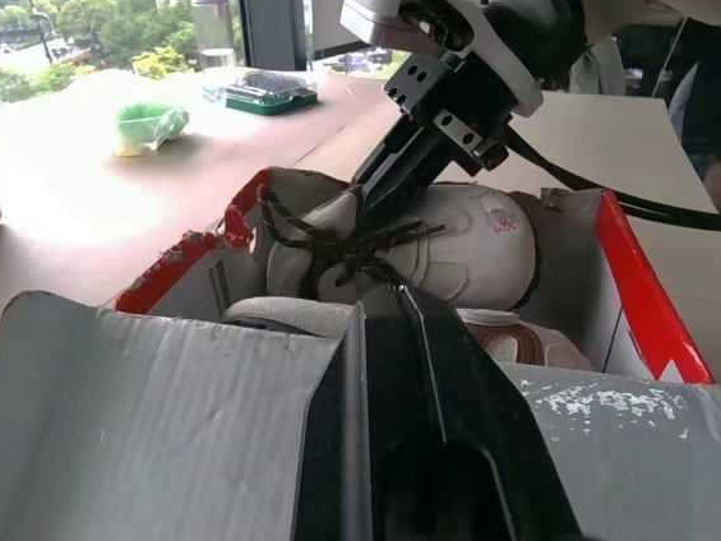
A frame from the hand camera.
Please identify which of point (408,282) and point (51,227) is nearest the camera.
Point (408,282), I think.
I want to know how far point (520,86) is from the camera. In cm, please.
The camera is 21.7 cm from point (520,86).
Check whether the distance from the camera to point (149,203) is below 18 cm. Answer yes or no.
no
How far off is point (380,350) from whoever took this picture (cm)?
The camera is 7.0 cm from point (380,350).
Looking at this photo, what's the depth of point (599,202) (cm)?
The depth is 23.7 cm.
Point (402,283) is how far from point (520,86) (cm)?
~10.1 cm
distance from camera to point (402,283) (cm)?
Roughly 23.8 cm from the viewpoint.
